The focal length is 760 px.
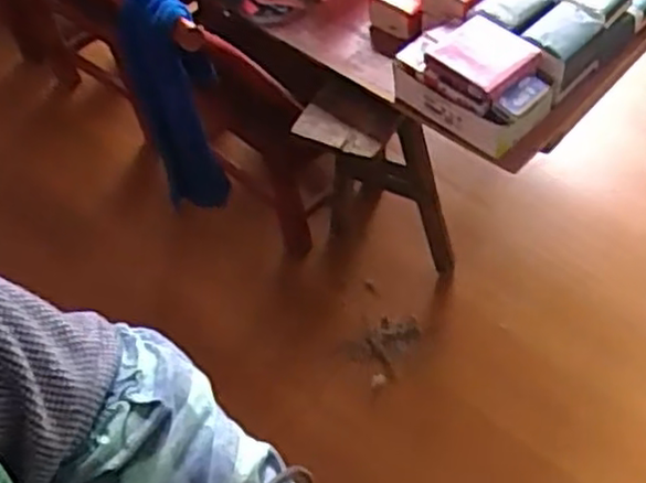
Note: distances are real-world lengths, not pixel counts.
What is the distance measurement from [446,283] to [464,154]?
0.979 feet

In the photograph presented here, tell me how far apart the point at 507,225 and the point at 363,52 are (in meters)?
0.607

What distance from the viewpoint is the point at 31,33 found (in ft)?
6.161

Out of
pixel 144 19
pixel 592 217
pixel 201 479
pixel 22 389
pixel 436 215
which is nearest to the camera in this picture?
pixel 22 389

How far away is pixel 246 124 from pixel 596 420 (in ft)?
2.873

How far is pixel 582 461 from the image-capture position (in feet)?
4.410

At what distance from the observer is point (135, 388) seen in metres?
0.380

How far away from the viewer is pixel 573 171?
1.712 m

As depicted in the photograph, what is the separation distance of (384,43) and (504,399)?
72.0 centimetres

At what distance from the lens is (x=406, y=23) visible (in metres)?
1.219

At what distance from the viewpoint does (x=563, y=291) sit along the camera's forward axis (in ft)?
5.168

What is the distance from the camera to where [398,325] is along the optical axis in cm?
151.2

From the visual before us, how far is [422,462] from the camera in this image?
4.400 feet

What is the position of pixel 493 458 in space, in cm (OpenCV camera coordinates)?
(31.5, 40.2, 136.6)

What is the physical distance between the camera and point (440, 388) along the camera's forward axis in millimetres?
1462

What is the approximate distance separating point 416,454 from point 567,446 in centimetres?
28.9

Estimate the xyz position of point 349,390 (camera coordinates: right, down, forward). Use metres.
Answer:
(0.054, 0.284, 1.441)

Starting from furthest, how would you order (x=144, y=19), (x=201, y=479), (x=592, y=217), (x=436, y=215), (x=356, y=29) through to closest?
(x=592, y=217)
(x=436, y=215)
(x=356, y=29)
(x=144, y=19)
(x=201, y=479)

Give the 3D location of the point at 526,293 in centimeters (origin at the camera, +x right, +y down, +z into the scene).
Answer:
(43.8, 11.3, 158.1)

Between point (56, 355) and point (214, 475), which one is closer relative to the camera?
point (56, 355)

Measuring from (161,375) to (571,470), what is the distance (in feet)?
3.750

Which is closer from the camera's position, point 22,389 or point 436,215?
point 22,389

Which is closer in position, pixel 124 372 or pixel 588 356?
pixel 124 372
